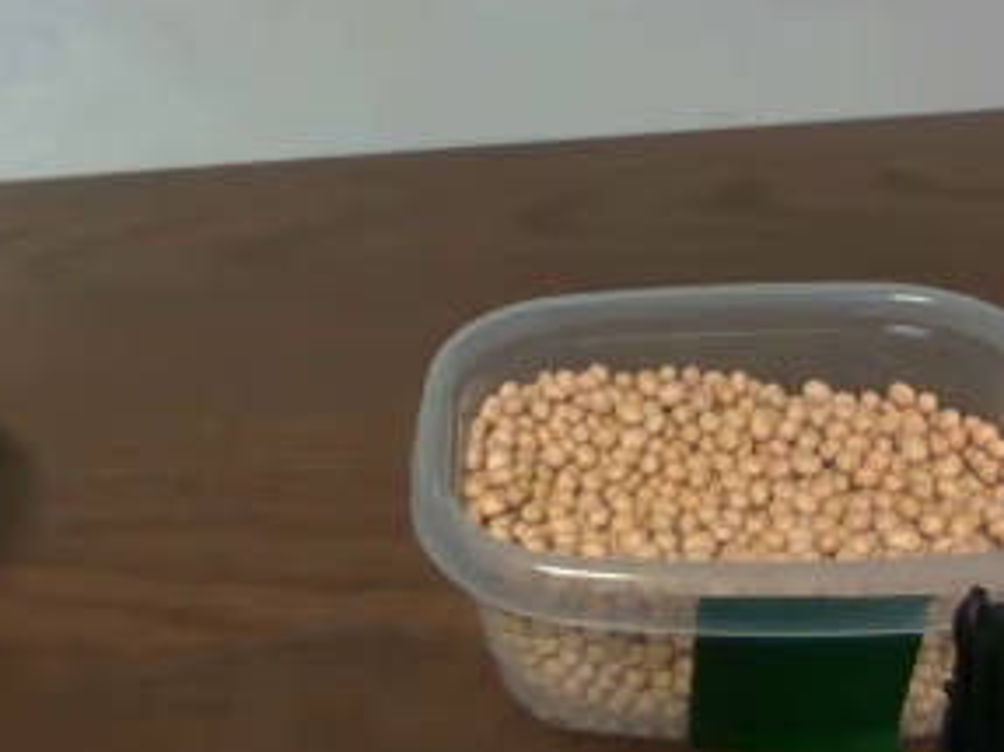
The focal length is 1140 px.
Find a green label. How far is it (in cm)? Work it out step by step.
Location: (795, 694)
Edges: (693, 668), (903, 705)
Apparent span = √((903 − 693)² + (705 − 668)²) = 213 px
Physical span ≈ 4.7 cm
Distance from the camera = focal length × physical span ÷ apparent span = 1140 × 4.7 ÷ 213 = 25.2 cm
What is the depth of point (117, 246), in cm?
57.0
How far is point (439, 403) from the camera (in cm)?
29.6
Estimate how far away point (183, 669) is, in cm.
32.5
